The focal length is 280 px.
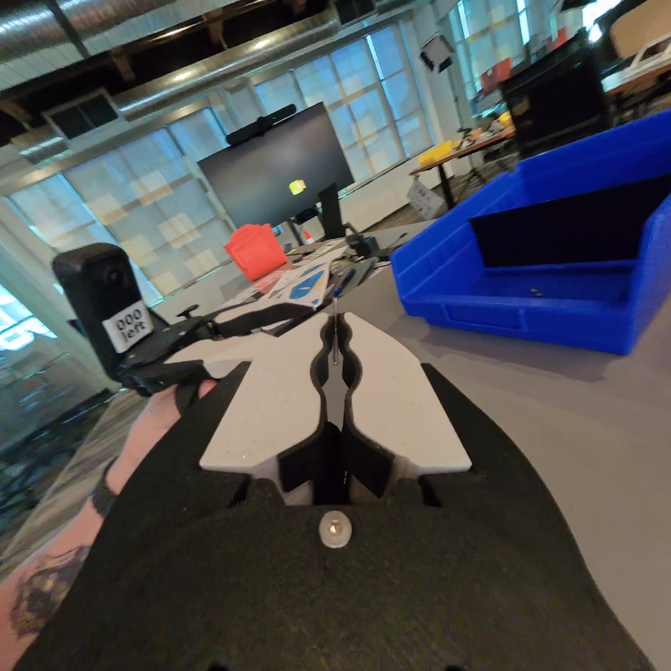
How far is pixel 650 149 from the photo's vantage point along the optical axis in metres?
0.310

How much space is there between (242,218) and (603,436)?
3.765 metres

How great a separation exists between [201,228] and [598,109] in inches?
184.65

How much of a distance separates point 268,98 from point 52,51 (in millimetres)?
3029

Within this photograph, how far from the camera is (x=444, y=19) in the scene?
15.723 ft

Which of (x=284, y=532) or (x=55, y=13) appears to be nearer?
(x=284, y=532)

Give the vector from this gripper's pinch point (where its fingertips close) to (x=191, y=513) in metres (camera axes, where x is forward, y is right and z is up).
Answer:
(-0.089, -0.028, -0.043)

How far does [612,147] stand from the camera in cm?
33.1

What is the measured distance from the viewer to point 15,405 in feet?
10.452

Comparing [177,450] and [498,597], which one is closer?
[498,597]

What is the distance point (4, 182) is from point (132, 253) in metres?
1.425

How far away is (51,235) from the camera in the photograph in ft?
12.596

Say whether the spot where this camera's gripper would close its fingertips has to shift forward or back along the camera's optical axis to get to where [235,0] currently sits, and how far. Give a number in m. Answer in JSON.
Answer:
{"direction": "forward", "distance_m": 2.429}

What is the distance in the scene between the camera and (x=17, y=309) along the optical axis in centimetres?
359.3

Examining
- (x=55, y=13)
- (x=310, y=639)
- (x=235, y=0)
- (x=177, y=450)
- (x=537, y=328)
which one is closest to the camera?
(x=310, y=639)

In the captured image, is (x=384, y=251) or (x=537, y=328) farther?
(x=384, y=251)

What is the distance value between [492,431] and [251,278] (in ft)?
6.113

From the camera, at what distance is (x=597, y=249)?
11.29 inches

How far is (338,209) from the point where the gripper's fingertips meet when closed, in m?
2.236

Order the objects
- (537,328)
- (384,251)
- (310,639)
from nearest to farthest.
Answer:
(310,639) → (537,328) → (384,251)

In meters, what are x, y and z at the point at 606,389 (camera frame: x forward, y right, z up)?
(0.191, 0.184, -0.037)

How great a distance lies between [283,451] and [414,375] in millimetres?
47

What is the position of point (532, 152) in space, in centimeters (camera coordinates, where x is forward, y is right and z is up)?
(176.1, 123.0, 114.3)

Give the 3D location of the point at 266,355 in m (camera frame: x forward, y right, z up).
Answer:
(0.099, -0.024, -0.007)

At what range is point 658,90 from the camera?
1.388m

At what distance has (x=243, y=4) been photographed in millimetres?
3125

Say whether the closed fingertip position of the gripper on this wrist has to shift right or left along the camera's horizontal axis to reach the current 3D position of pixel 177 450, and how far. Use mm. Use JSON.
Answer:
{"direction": "left", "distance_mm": 37}
